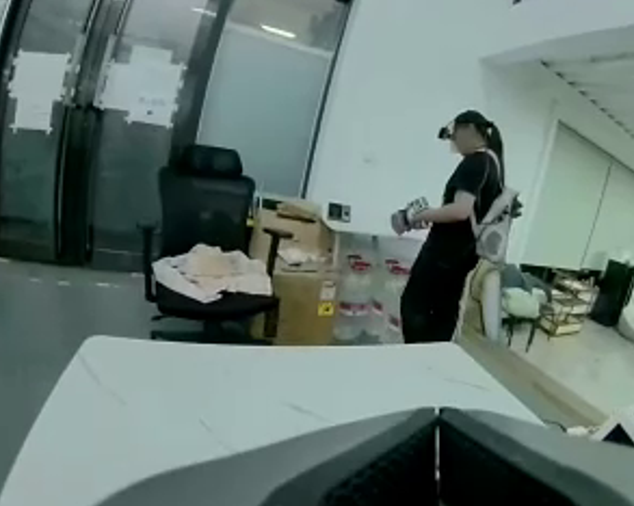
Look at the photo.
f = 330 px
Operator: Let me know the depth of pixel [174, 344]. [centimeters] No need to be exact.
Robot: Around 55 cm
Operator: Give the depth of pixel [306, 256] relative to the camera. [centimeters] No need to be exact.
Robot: Around 212 cm
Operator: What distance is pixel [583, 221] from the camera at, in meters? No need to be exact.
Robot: Around 3.37 m
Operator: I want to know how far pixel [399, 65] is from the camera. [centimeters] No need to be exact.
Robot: Around 230 cm
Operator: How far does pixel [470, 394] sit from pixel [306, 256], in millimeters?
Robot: Around 1668 mm
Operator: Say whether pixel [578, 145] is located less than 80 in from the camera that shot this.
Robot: No
